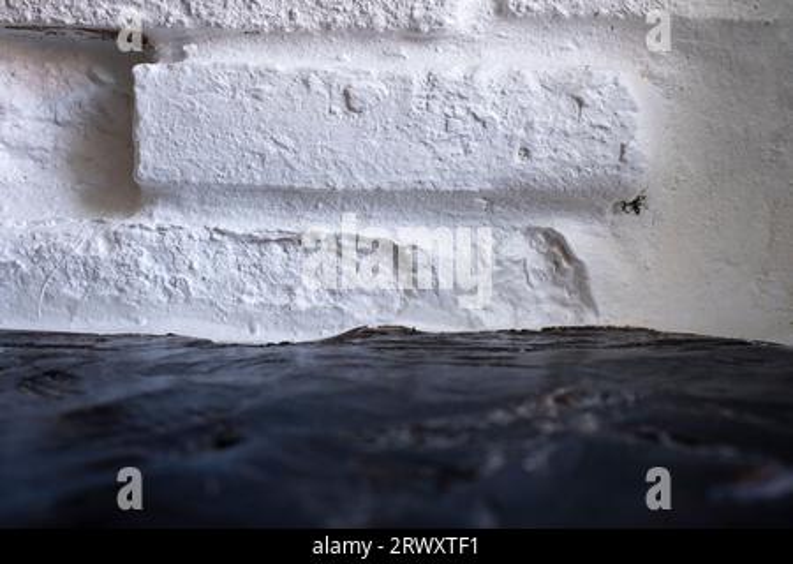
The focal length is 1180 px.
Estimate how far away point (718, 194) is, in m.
0.532
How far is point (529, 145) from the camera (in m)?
0.520
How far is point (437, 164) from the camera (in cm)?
52.3
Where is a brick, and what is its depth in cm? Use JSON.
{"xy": [385, 131], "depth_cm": 52.1}
